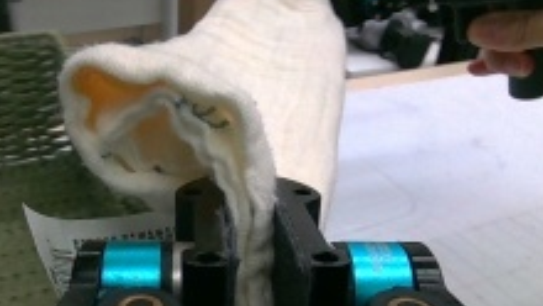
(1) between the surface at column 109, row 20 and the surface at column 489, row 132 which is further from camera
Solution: surface at column 109, row 20
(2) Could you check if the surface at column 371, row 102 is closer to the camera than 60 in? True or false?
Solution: true
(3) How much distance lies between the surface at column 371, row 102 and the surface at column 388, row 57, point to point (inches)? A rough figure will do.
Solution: 84
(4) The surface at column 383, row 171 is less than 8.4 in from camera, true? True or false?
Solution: false
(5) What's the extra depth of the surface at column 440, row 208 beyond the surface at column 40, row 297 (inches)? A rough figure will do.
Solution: 6
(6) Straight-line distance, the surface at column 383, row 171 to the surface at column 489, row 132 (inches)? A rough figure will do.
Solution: 7
